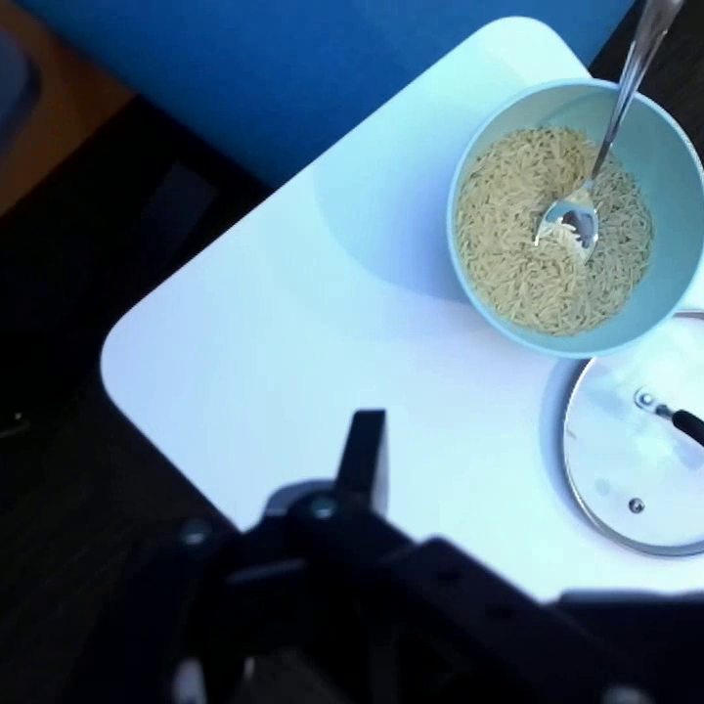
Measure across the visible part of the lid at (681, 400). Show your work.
Actual size ~ 16.3 cm
Edges: (648, 553), (701, 312)
Size in the image = sqrt((701 - 648)**2 + (553 - 312)**2) = 247 px
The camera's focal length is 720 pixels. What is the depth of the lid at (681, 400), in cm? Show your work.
Depth = focal length * actual size / size in the image = 720 * 16.3 / 247 = 47.5 cm
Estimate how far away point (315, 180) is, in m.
0.438
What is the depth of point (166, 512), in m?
1.066
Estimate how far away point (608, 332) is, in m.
0.412
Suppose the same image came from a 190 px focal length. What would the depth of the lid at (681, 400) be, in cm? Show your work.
Depth = focal length * actual size / size in the image = 190 * 16.3 / 247 = 12.5 cm
